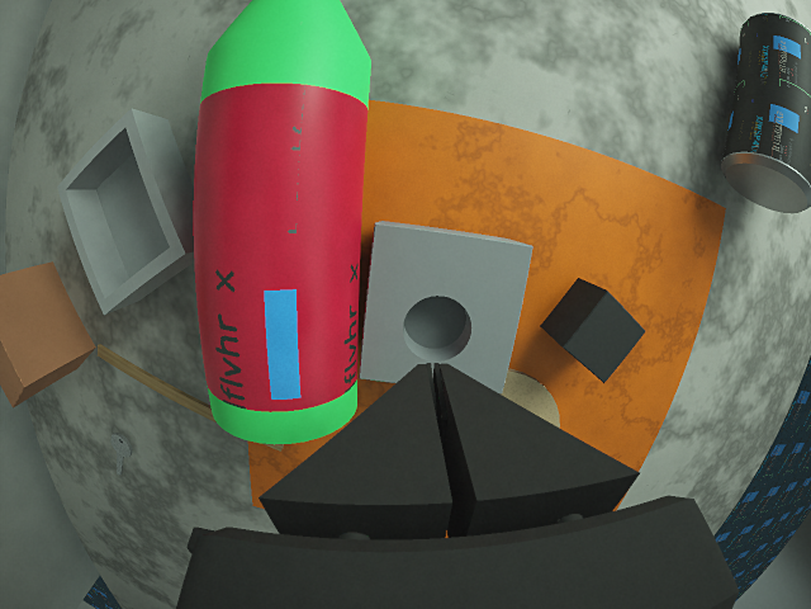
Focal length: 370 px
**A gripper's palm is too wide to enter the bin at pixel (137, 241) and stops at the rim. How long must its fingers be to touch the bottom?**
0.027 meters

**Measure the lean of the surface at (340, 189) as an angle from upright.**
32 deg

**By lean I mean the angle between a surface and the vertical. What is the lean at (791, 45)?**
51 deg

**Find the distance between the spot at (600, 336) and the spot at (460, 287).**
0.073 meters

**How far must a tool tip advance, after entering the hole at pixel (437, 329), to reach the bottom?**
0.015 meters

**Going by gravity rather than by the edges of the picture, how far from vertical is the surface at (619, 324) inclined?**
90 deg

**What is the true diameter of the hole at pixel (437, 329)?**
0.028 meters

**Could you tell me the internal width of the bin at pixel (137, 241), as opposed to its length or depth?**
0.059 meters

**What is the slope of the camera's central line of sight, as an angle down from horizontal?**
76 deg

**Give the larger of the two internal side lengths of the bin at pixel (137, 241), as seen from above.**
0.070 meters

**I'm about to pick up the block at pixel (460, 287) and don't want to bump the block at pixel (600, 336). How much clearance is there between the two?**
0.026 meters

